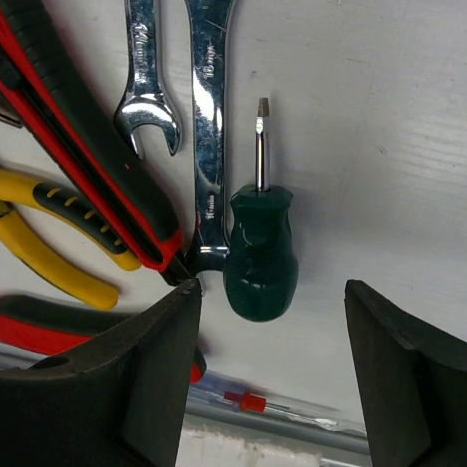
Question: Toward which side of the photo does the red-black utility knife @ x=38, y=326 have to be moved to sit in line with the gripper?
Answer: right

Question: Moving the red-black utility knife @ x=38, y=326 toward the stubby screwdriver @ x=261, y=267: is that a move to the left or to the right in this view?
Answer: right

